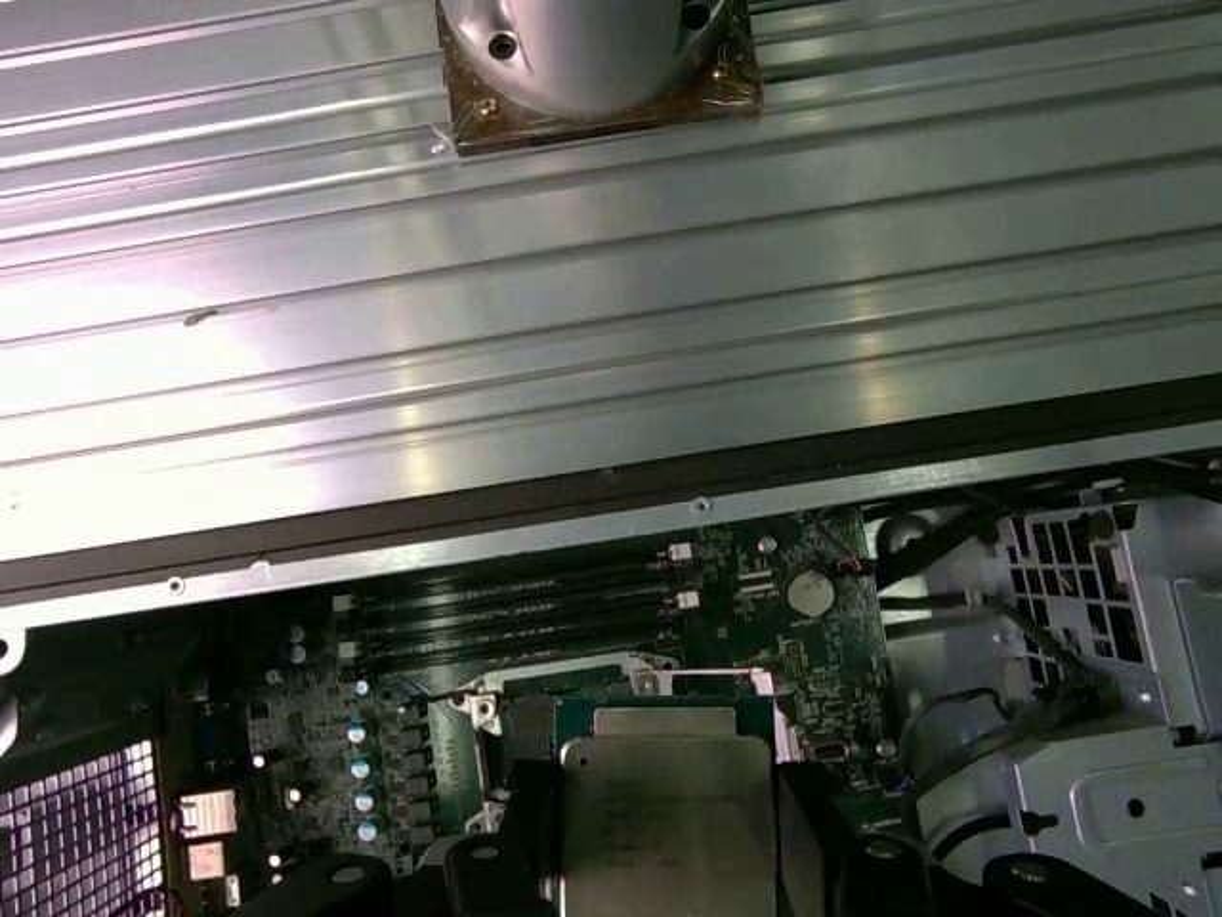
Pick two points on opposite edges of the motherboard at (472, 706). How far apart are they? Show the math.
Physical size ≈ 30.4 cm
Edges: (194, 733), (888, 668)
Size in pixels = √((888 − 194)² + (733 − 668)²) = 697 px
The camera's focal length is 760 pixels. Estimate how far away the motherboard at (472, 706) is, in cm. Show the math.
Distance from the camera = focal length × physical size / size in pixels = 760 × 30.4 / 697 = 33.1 cm
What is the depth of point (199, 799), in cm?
30.4
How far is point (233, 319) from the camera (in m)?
0.389
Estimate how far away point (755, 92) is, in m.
0.379
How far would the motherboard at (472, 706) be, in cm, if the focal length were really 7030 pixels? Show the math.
Distance from the camera = focal length × physical size / size in pixels = 7030 × 30.4 / 697 = 306.6 cm
